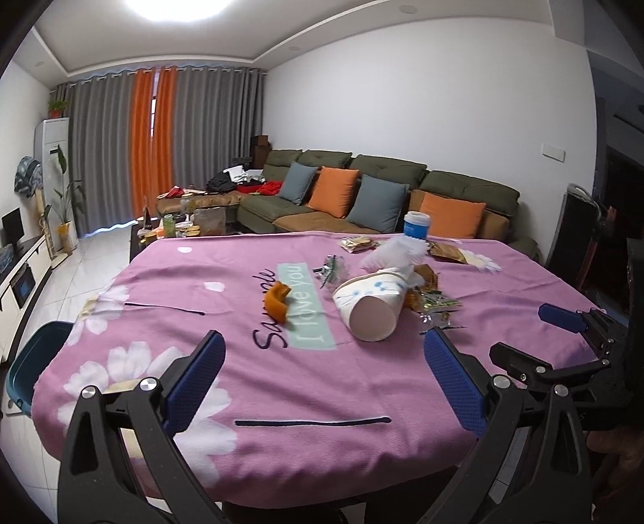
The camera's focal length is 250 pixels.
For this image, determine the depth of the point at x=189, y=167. Around 303.9 cm.
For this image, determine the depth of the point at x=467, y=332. Around 25.6 cm.
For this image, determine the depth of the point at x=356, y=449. Around 13.4 cm.
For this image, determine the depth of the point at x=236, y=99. Around 306.9 cm.
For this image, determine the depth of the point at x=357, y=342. Around 24.1 cm.
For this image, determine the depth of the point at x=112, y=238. Around 223.3 cm.
